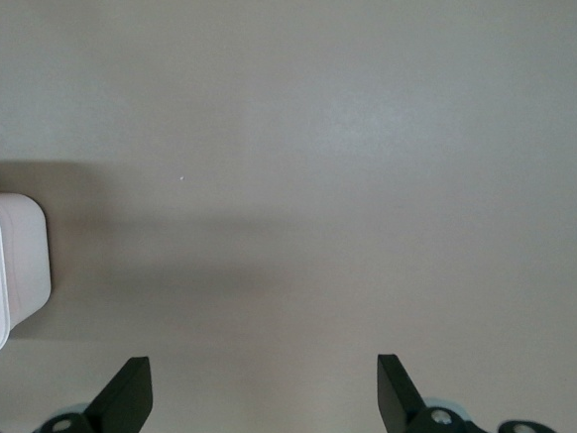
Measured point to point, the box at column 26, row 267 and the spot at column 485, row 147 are seventy centimetres apart.
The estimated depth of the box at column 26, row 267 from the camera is fifty-five centimetres.
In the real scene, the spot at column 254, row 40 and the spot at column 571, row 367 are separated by seventy-three centimetres, point to point.
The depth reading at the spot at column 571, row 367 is sixty-two centimetres.
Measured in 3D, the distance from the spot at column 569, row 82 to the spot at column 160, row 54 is sixty-one centimetres.
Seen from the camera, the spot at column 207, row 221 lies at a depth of sixty-one centimetres.
